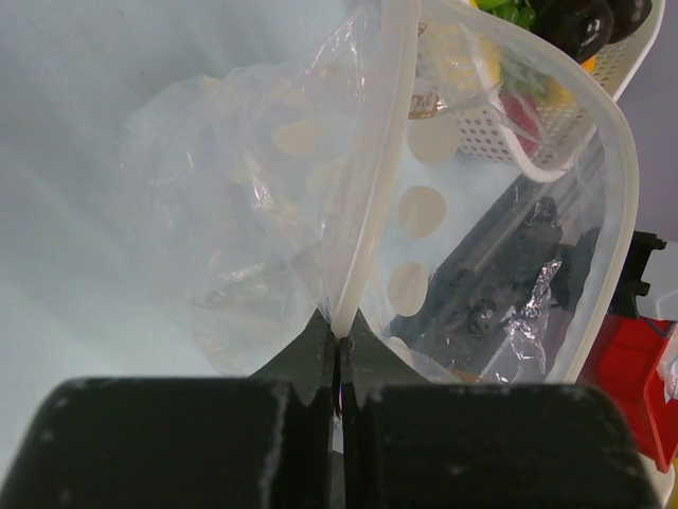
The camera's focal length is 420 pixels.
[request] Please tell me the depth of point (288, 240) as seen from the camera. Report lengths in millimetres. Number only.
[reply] 332
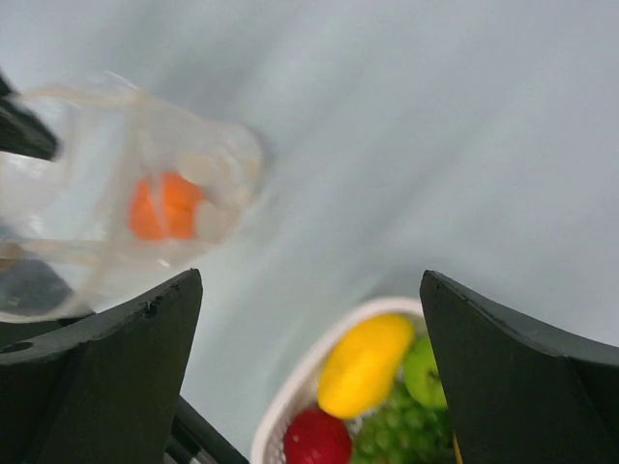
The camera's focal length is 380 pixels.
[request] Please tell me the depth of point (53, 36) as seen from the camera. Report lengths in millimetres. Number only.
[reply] 448
